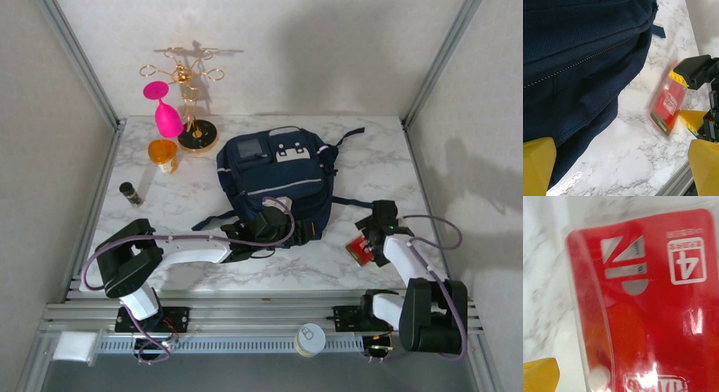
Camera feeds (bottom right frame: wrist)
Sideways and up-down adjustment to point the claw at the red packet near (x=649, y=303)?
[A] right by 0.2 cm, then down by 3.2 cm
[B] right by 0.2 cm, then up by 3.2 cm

B

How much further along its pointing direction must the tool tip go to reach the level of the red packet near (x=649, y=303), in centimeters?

1.4 cm.

